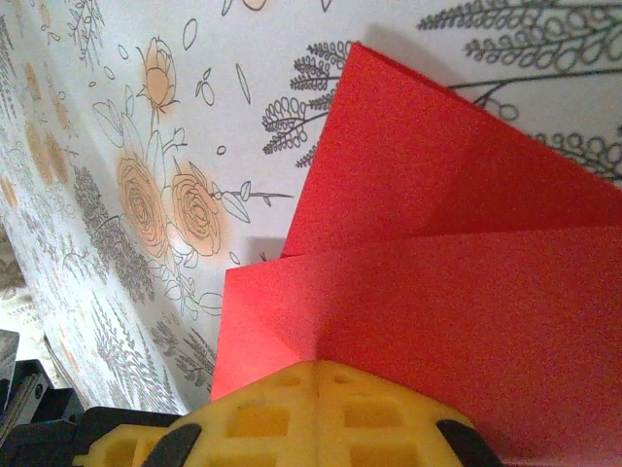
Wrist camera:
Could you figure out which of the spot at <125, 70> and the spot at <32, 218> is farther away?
the spot at <32, 218>
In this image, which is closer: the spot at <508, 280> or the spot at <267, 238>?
the spot at <508, 280>
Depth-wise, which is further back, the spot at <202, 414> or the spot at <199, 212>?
the spot at <199, 212>
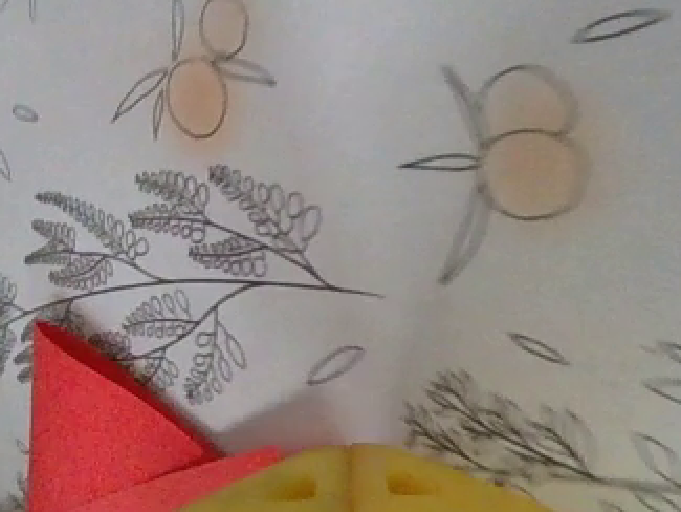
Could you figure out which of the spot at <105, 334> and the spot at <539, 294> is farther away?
the spot at <105, 334>
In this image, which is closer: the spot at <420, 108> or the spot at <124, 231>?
the spot at <420, 108>
